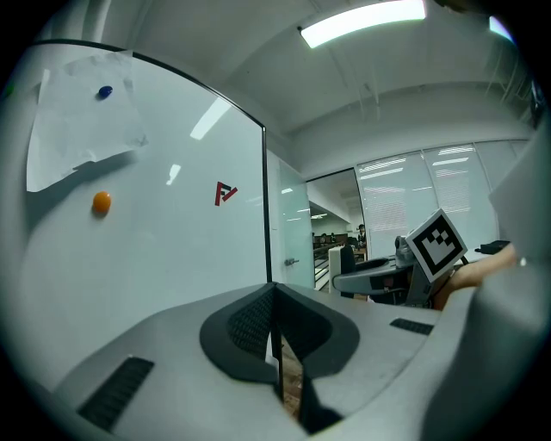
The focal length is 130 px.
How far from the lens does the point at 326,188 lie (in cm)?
259.9

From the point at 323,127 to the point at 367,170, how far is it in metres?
1.241

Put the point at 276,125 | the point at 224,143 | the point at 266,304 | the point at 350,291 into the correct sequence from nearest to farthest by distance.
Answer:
the point at 266,304, the point at 350,291, the point at 224,143, the point at 276,125

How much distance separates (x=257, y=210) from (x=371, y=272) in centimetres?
30.5

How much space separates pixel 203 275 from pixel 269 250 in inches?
8.11

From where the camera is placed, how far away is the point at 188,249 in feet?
0.687

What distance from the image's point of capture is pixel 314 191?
2.614m

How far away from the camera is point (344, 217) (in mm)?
2481

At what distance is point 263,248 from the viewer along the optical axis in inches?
14.42

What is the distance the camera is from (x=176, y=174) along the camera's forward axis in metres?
0.203

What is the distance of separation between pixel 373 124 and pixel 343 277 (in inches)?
107.50

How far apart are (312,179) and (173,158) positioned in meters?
2.463

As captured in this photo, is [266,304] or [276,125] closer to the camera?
[266,304]

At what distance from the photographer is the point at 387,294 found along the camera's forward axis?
0.139m

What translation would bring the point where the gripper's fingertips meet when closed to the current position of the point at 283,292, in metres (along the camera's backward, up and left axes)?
(0.020, -0.001, 0.002)

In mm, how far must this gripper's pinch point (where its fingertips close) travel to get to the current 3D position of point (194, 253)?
192

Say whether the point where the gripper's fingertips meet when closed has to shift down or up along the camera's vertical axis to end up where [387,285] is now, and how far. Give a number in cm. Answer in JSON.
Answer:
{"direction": "down", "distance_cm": 3.4}

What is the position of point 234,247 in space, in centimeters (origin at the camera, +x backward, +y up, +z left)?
(-29.1, -6.4, 9.6)

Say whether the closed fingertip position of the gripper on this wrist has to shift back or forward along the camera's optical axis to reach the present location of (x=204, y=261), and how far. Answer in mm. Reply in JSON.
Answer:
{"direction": "forward", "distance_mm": 120}

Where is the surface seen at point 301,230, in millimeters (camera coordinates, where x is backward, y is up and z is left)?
(-2103, -167, -425)

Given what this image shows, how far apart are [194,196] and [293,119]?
276.7 cm

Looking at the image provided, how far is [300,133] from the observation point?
2.470 metres

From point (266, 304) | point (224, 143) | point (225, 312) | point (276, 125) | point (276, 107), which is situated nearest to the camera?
point (225, 312)

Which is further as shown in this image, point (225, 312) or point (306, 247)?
point (306, 247)

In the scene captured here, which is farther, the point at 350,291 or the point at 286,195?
the point at 286,195

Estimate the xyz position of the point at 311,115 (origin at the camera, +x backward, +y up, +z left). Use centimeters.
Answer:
(-205.9, 201.1, -67.9)

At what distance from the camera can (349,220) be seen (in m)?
2.451
